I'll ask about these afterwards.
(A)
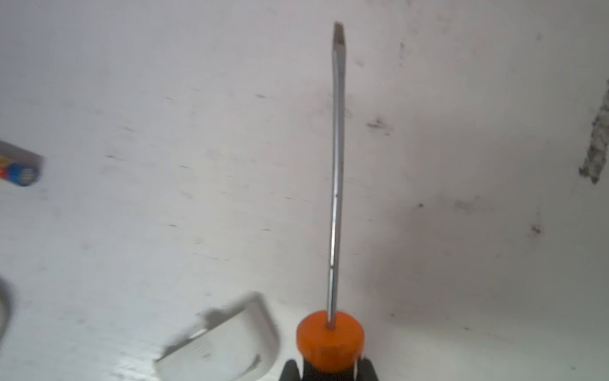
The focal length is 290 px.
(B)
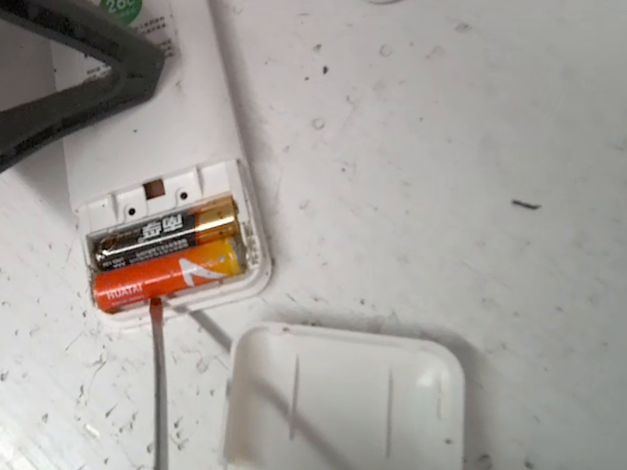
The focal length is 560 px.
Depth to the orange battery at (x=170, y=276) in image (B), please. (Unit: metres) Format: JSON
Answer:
{"answer_m": 0.149}
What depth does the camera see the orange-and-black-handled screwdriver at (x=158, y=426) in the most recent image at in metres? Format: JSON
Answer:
{"answer_m": 0.144}
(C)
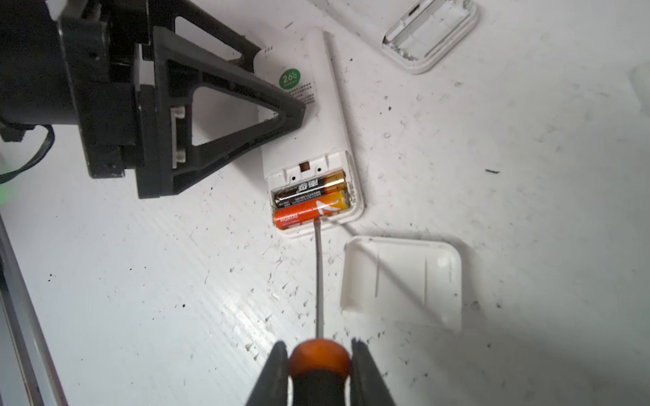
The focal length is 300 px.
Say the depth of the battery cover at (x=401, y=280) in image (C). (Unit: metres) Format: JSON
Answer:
{"answer_m": 0.147}
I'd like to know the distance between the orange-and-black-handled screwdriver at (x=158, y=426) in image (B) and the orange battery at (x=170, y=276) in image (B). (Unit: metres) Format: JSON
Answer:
{"answer_m": 0.038}
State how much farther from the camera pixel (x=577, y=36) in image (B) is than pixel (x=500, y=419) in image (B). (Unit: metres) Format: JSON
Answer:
{"answer_m": 0.028}
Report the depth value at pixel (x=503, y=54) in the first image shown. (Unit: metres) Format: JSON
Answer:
{"answer_m": 0.132}
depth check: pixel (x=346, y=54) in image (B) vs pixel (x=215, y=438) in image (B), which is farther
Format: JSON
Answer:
{"answer": "pixel (x=346, y=54) in image (B)"}
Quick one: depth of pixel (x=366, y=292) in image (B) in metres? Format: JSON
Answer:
{"answer_m": 0.160}
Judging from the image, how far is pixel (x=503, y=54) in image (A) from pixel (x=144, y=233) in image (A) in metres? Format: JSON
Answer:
{"answer_m": 0.188}
